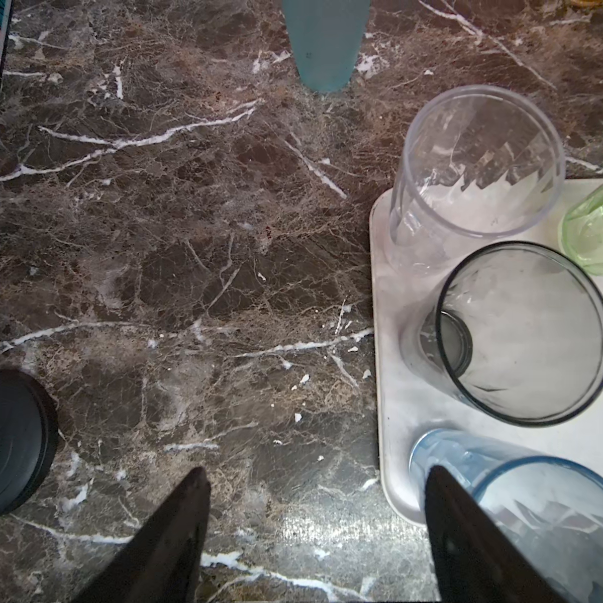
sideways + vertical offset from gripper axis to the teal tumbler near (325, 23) 0.9 cm to the right; 14.7 cm up
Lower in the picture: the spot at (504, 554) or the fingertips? the spot at (504, 554)
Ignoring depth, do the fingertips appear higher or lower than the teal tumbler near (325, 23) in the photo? lower
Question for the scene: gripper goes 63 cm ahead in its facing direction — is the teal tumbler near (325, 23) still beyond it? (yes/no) no
